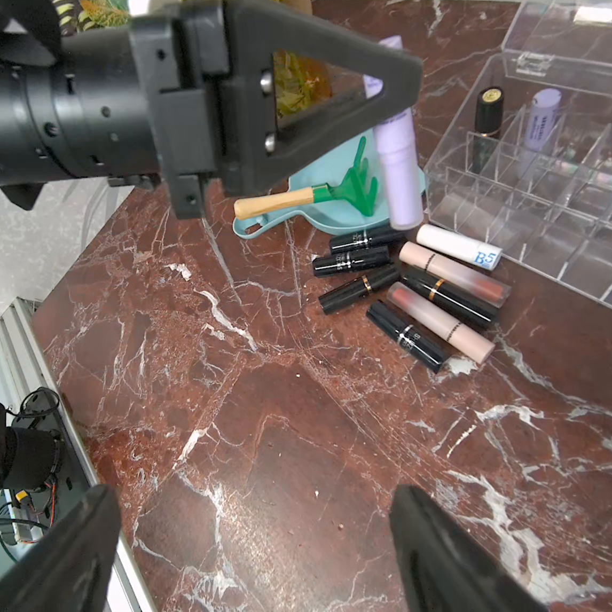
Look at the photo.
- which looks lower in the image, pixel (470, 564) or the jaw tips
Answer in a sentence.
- In the image, pixel (470, 564) appears lower than the jaw tips.
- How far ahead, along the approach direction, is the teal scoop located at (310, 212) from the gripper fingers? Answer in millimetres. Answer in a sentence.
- Moving straight along its axis, the tool tip reaches the level of the teal scoop located at (310, 212) after 344 millimetres.
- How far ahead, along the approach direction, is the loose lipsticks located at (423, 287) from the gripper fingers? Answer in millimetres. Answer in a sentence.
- Moving straight along its axis, the tool tip reaches the level of the loose lipsticks located at (423, 287) after 229 millimetres.
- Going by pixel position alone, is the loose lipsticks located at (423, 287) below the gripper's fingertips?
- No.
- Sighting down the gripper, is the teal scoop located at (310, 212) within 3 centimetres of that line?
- No.
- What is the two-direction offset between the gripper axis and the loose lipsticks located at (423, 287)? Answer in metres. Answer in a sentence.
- The in-plane displacement from the gripper axis to the loose lipsticks located at (423, 287) amounts to 0.150 metres to the right and 0.051 metres down.
